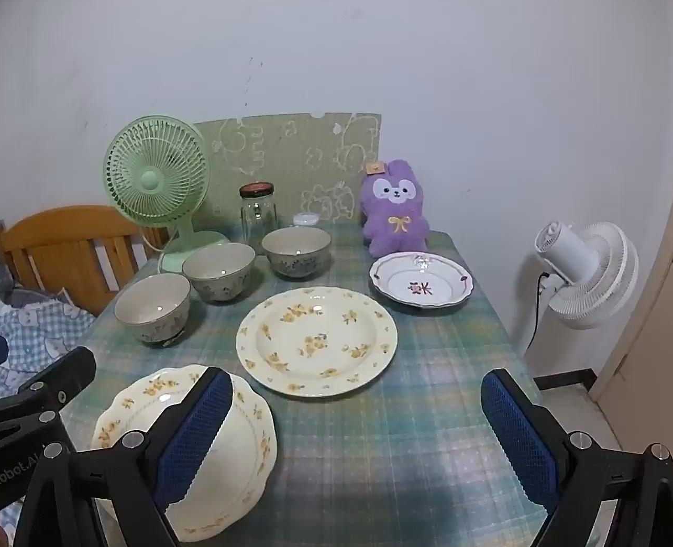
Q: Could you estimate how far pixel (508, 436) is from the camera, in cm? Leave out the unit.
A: 8.2
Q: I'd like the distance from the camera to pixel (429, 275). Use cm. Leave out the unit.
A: 56.7
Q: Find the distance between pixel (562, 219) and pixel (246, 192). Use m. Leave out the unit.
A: 0.819
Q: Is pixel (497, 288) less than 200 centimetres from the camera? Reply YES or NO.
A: YES
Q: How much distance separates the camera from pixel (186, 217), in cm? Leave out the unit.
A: 56.8
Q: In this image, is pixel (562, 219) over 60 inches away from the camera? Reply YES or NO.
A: NO
